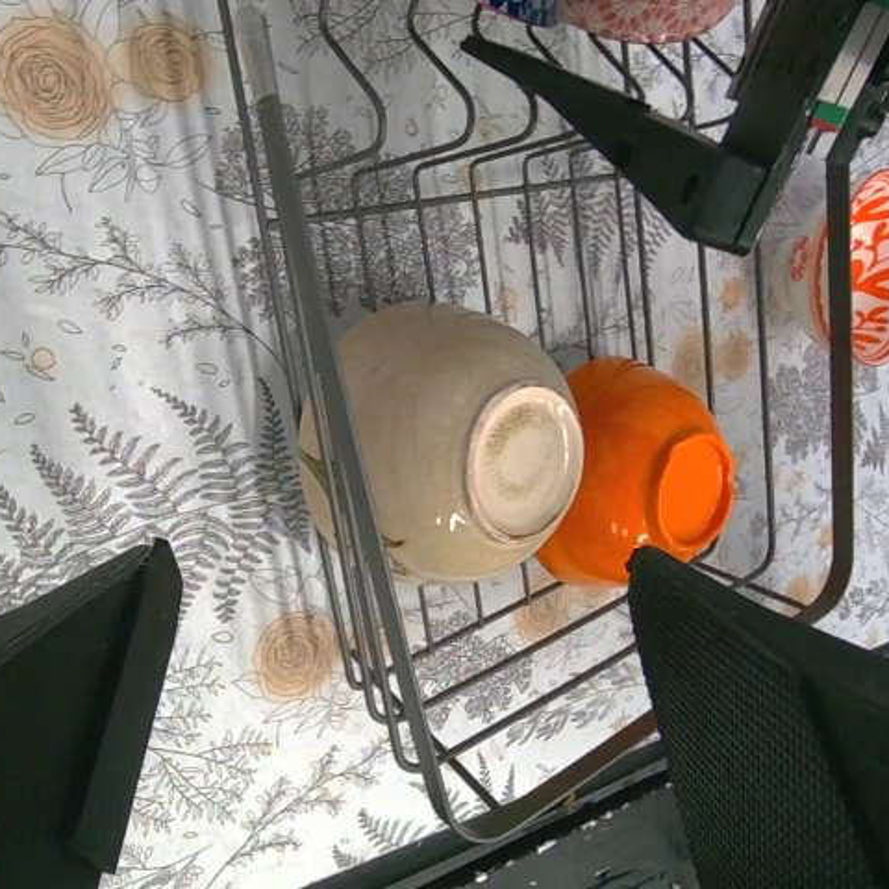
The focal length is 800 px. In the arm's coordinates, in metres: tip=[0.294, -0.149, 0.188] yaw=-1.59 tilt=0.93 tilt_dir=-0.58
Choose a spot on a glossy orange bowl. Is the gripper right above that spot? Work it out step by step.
Glossy orange bowl: at (652, 499)
Where the gripper would land: (125, 452)
Offset right in the picture ≈ 0.201 m
Offset up in the picture ≈ -0.026 m
Picture right, in the arm's axes = (cos(yaw), sin(yaw)) = (cos(-1.59), sin(-1.59)) = (-0.019, -1.000)
Picture up, in the arm's axes = (-sin(yaw), cos(yaw)) = (1.000, -0.019)
Move = offset right × picture right + offset up × picture up = 0.201 × (-0.019, -1.000) + (-0.026) × (1.000, -0.019) = (-0.030, -0.201) m
Goal = tip + move = (0.294, -0.149) + (-0.030, -0.201) = (0.264, -0.350) m
Length of the move = √((-0.030)² + (-0.201)²) = 0.203 m
Lined up (within 0.02 m)? 0.203 ≥ 0.02, so no
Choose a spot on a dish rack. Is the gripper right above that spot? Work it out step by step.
Dish rack: at (528, 167)
Where the gripper would land: (125, 452)
Offset right in the picture ≈ 0.195 m
Offset up in the picture ≈ 0.125 m
Picture right, in the arm's axes = (cos(yaw), sin(yaw)) = (cos(-1.59), sin(-1.59)) = (-0.019, -1.000)
Picture up, in the arm's axes = (-sin(yaw), cos(yaw)) = (1.000, -0.019)
Move = offset right × picture right + offset up × picture up = 0.195 × (-0.019, -1.000) + 0.125 × (1.000, -0.019) = (0.121, -0.197) m
Goal = tip + move = (0.294, -0.149) + (0.121, -0.197) = (0.415, -0.346) m
Length of the move = √(0.121² + (-0.197)²) = 0.231 m
Lined up (within 0.02 m)? 0.231 ≥ 0.02, so no
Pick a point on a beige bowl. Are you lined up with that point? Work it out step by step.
Beige bowl: at (456, 389)
Where the gripper would land: (125, 452)
Offset right in the picture ≈ 0.088 m
Offset up in the picture ≈ 0.025 m
Picture right, in the arm's axes = (cos(yaw), sin(yaw)) = (cos(-1.59), sin(-1.59)) = (-0.019, -1.000)
Picture up, in the arm's axes = (-sin(yaw), cos(yaw)) = (1.000, -0.019)
Move = offset right × picture right + offset up × picture up = 0.088 × (-0.019, -1.000) + 0.025 × (1.000, -0.019) = (0.023, -0.088) m
Goal = tip + move = (0.294, -0.149) + (0.023, -0.088) = (0.317, -0.237) m
Length of the move = √(0.023² + (-0.088)²) = 0.091 m
Lined up (within 0.02 m)? 0.091 ≥ 0.02, so no
